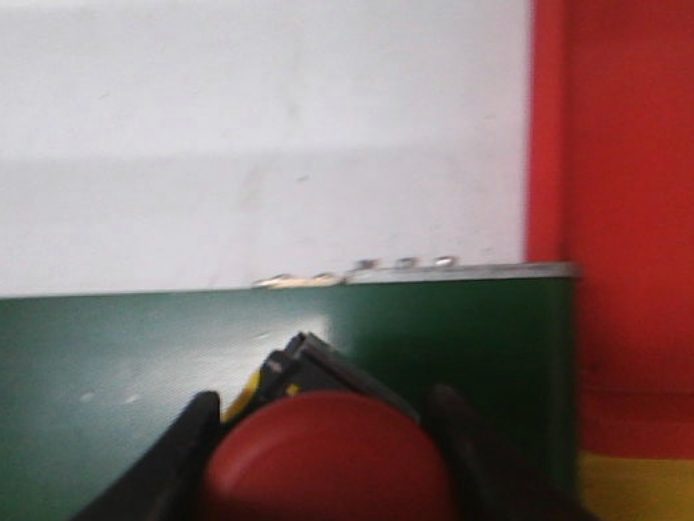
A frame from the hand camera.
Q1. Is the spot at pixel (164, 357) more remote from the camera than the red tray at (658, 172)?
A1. No.

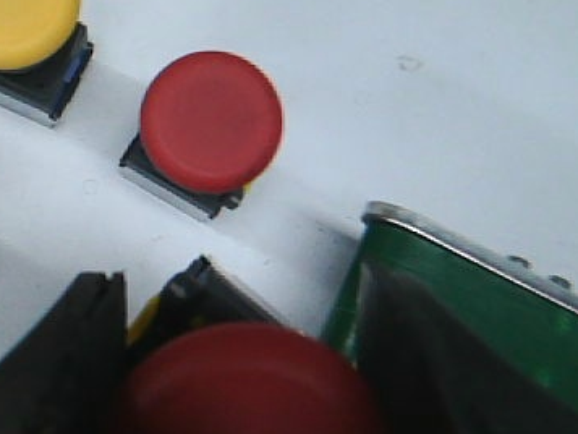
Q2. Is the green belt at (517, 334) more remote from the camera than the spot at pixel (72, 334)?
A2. Yes.

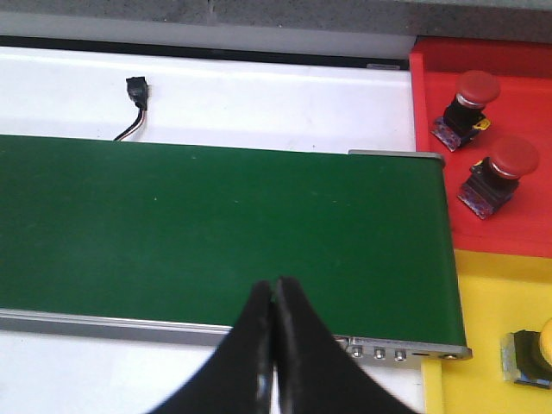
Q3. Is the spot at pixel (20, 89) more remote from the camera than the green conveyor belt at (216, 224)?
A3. Yes.

